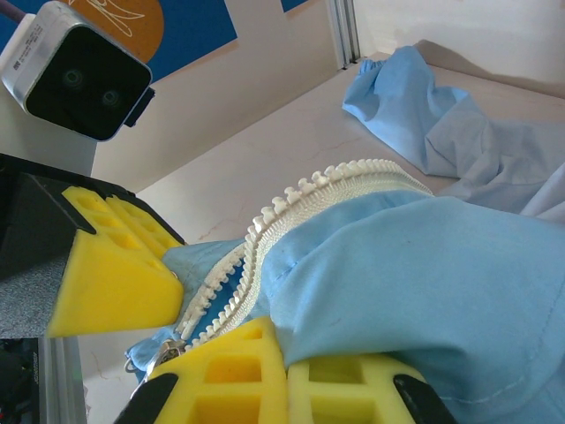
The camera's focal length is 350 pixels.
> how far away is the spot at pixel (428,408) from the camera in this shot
2.2 inches.
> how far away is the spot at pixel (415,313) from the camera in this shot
2.6 inches.
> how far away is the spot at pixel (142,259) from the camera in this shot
4.6 inches.
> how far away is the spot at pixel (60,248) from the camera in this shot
4.4 inches.
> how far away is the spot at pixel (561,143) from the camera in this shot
14.4 inches.
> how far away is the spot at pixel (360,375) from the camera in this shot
2.6 inches.
